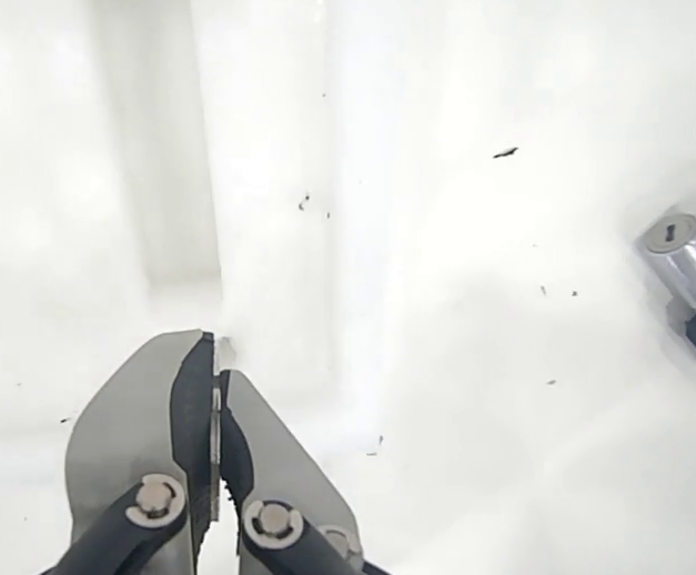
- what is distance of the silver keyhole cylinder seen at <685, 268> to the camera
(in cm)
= 21.3
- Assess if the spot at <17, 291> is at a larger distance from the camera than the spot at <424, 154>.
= no
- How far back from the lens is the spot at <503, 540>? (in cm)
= 29.0
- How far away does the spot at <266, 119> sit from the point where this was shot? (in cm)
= 15.8
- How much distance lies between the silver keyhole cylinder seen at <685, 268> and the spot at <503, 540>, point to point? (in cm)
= 16.3
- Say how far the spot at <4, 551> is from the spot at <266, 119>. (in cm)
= 23.3
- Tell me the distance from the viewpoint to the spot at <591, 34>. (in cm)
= 18.3
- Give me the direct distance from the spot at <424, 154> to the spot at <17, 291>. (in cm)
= 13.1
